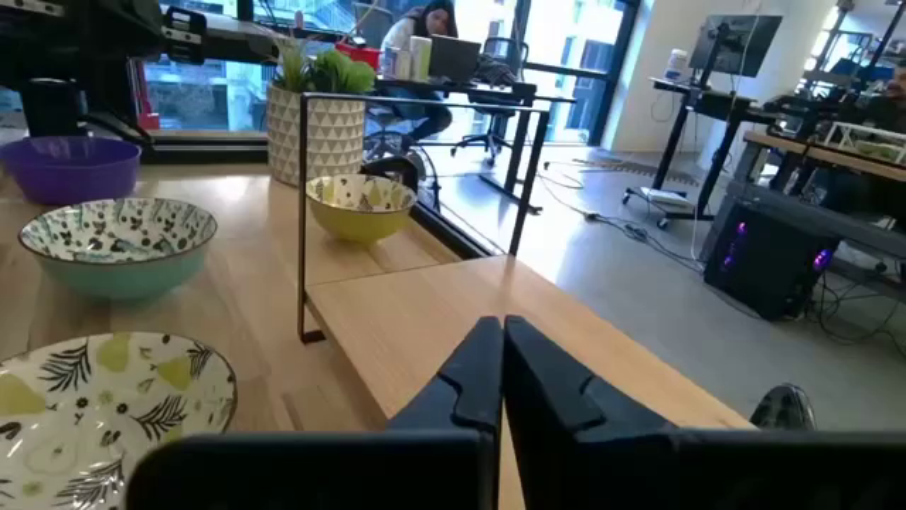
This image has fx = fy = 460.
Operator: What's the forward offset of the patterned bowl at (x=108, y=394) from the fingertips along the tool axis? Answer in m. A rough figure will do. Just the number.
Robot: 0.11
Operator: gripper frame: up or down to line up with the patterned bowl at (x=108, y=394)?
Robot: down
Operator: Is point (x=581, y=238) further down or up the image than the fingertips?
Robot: up
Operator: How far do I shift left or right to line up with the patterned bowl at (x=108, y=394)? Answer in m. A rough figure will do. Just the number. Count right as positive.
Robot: -0.20
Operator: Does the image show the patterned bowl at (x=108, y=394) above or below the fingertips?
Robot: below
